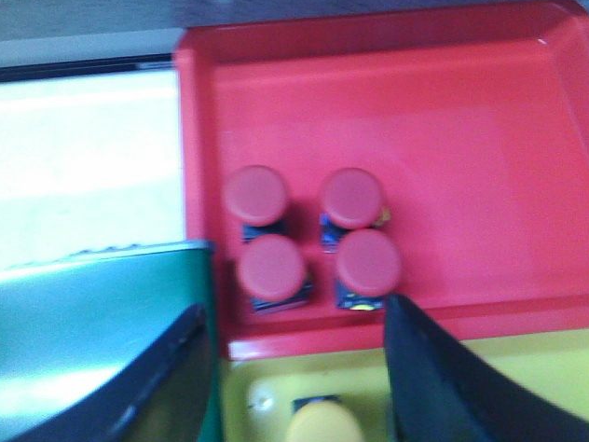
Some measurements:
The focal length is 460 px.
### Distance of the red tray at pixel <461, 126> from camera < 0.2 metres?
no

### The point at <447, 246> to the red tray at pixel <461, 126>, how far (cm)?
Best guess: 10.2 centimetres.

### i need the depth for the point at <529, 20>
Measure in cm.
36.8 centimetres from the camera.

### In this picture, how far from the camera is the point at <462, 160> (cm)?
I'd estimate 35.8 centimetres.

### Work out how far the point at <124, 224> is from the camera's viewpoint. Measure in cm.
Close to 34.1 centimetres.

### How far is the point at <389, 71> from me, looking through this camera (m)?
Looks like 0.384 metres.

